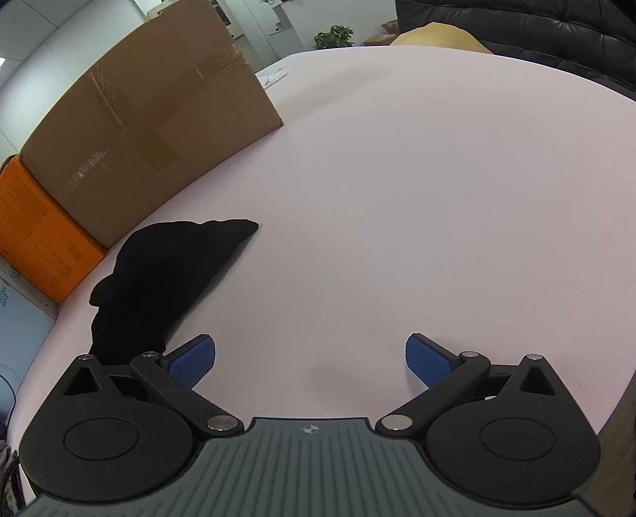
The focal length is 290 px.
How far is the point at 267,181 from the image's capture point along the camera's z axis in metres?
0.36

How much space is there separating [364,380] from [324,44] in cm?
340.0

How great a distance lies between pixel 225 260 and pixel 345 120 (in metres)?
0.26

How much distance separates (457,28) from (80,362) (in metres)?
1.87

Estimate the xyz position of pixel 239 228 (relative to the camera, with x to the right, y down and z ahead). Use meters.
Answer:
(-0.074, -0.038, 0.306)

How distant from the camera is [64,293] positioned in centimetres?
50.5

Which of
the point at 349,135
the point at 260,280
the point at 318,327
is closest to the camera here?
the point at 318,327

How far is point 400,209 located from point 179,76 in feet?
1.36

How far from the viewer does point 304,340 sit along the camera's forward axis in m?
0.20

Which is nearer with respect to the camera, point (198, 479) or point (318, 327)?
point (198, 479)

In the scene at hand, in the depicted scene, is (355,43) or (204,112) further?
(355,43)

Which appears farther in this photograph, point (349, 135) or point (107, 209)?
point (107, 209)

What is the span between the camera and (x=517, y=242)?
0.17 m

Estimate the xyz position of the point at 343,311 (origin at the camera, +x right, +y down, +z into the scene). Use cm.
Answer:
(2.3, 3.2, 19.9)

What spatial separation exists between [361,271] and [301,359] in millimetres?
76

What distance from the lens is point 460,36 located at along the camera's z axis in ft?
3.50

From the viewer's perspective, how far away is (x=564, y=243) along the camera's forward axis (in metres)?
0.15

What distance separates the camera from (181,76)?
0.38 metres

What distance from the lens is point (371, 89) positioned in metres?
0.43

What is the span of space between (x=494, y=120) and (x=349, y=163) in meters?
0.18

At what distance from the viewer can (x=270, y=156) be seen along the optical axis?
0.41m

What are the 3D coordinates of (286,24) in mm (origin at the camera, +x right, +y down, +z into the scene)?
(-274, -2792, 2625)

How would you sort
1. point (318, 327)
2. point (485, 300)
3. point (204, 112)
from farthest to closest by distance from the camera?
point (204, 112)
point (318, 327)
point (485, 300)
